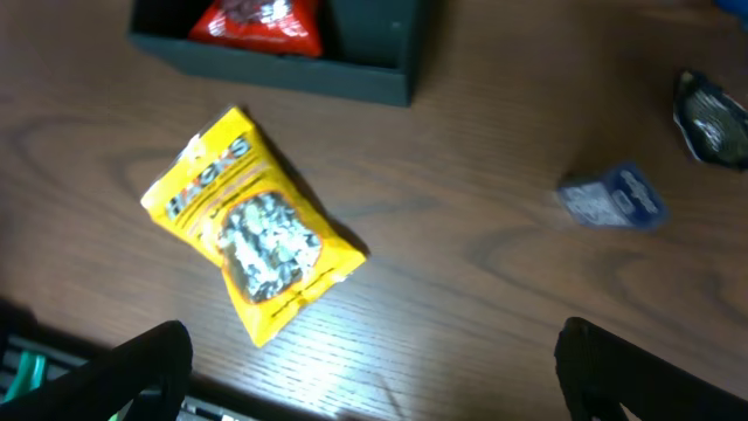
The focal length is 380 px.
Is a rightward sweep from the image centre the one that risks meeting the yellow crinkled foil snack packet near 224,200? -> no
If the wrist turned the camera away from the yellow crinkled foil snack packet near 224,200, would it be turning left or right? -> right
